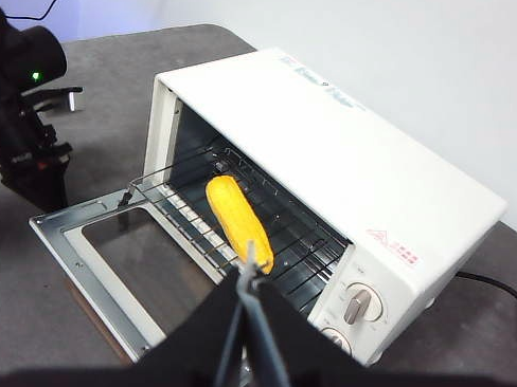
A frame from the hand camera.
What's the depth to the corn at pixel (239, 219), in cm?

52.2

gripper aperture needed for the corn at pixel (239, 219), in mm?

40

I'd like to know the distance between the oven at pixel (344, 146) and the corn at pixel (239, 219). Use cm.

14.0

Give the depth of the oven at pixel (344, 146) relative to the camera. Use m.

0.524

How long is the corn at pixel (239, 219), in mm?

124

